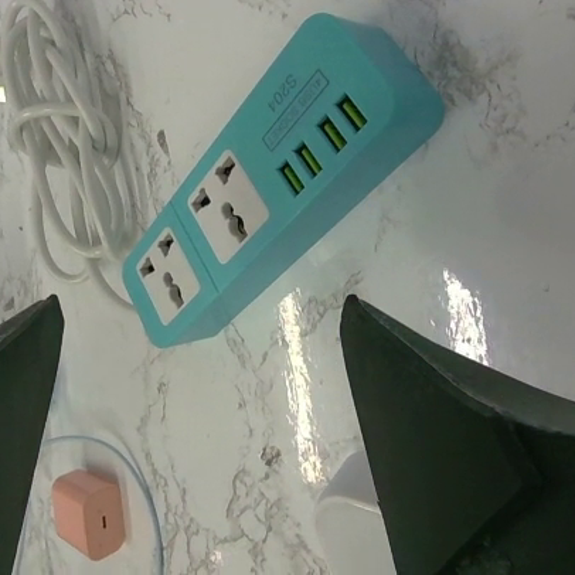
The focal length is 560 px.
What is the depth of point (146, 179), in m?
0.303
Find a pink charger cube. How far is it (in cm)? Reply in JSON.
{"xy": [88, 514], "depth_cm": 33.4}
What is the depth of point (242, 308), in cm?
25.2
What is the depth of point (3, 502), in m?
0.107
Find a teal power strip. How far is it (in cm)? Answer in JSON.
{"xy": [340, 108], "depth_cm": 17.8}
